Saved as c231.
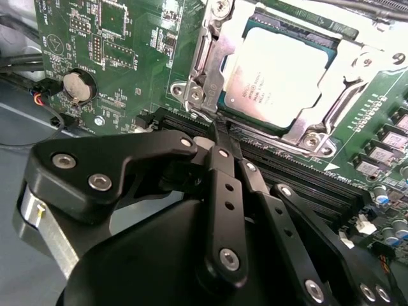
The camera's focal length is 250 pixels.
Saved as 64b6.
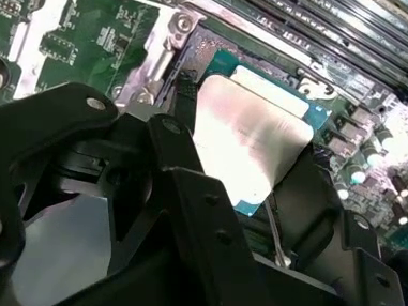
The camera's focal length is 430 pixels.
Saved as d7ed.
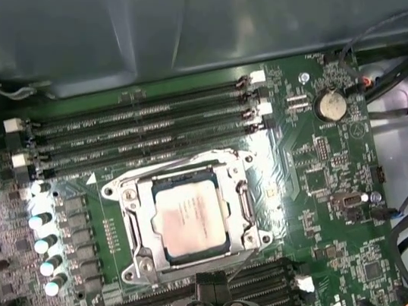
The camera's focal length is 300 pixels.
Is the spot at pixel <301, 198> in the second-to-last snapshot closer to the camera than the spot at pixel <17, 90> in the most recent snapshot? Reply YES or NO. YES
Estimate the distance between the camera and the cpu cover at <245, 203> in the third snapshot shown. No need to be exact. 198 mm
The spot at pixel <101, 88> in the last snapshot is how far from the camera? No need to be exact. 190 mm
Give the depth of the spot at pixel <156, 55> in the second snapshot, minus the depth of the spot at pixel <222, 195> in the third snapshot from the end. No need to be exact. 125 mm
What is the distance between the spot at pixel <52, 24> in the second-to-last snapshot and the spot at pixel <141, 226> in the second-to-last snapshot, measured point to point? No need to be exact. 106 mm
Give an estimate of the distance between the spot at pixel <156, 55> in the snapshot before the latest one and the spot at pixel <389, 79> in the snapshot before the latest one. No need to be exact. 118 mm
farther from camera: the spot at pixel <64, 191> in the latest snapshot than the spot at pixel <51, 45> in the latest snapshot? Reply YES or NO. YES
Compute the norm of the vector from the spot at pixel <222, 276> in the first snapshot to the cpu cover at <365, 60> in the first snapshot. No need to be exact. 109 mm
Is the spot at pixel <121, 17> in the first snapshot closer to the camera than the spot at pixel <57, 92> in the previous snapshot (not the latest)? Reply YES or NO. NO
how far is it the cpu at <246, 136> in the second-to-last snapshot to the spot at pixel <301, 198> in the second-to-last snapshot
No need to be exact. 28 mm
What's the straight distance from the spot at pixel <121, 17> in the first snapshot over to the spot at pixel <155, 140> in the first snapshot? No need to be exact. 80 mm
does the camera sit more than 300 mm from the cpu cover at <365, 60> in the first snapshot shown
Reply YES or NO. NO
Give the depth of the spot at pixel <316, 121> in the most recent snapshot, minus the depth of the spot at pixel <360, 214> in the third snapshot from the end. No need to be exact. 65 mm
